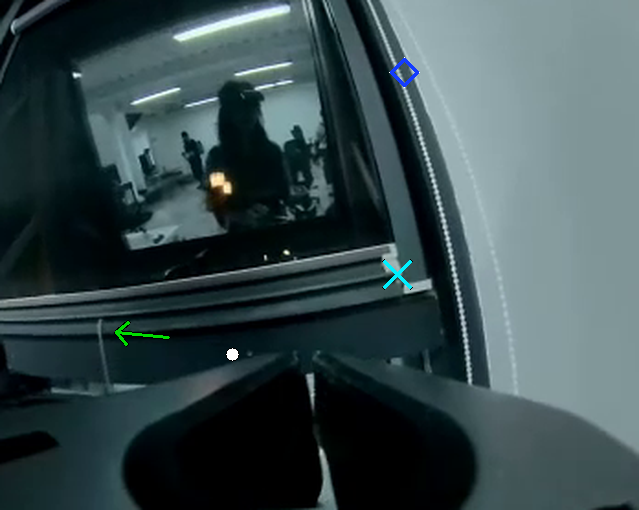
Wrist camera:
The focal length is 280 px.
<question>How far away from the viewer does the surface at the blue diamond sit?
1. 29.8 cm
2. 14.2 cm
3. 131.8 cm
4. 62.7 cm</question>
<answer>1</answer>
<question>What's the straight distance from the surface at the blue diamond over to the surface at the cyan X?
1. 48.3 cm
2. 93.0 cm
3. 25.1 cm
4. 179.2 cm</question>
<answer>3</answer>
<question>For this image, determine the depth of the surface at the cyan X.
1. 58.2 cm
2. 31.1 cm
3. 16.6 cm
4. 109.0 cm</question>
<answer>2</answer>
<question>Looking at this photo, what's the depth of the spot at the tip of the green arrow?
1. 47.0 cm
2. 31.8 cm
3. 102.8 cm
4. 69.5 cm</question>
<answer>2</answer>
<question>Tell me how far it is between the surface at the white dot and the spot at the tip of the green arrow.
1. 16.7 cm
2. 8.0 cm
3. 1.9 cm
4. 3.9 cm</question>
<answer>1</answer>
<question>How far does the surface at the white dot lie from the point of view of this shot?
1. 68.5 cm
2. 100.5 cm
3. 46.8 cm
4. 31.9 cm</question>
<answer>4</answer>
